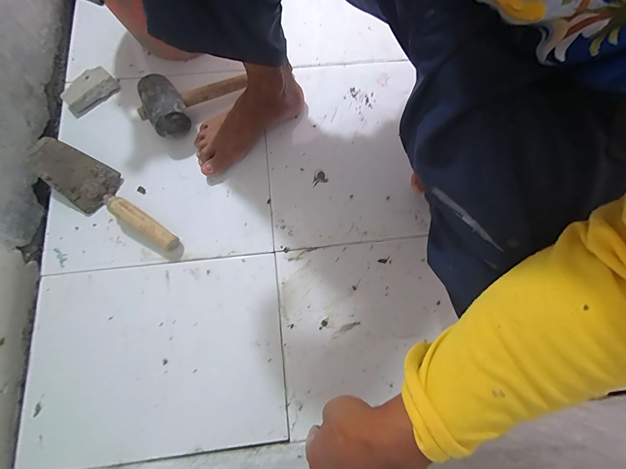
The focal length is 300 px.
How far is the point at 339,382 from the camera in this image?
0.48m

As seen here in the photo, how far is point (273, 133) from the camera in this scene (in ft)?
1.94

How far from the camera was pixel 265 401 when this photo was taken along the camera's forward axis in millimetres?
465

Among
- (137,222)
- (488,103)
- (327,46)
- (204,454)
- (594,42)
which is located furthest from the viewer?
(327,46)

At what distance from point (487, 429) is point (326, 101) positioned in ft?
1.94

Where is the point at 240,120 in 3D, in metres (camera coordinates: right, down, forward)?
(-0.130, -0.205, 0.528)

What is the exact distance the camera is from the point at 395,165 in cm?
58.8

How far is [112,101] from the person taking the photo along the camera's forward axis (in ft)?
1.99

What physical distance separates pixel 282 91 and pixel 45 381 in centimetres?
61.3

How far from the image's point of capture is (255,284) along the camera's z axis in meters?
0.52

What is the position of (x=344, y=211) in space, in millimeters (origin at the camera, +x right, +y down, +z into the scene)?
(60, -44, 555)

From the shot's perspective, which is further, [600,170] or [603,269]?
[600,170]

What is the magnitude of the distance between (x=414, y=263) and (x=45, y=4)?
94.5cm

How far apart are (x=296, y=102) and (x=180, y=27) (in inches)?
9.07

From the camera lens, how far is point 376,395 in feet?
1.55

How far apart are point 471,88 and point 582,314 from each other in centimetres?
18.5

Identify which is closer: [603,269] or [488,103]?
[603,269]

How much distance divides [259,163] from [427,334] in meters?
0.44

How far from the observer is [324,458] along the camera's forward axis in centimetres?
27.8

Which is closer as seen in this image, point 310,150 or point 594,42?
point 594,42

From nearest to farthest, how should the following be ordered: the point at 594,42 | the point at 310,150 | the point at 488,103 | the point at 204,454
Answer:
1. the point at 594,42
2. the point at 488,103
3. the point at 204,454
4. the point at 310,150

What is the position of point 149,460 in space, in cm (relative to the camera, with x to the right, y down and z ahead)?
(-24.2, 33.4, 43.7)

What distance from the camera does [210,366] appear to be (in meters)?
0.48
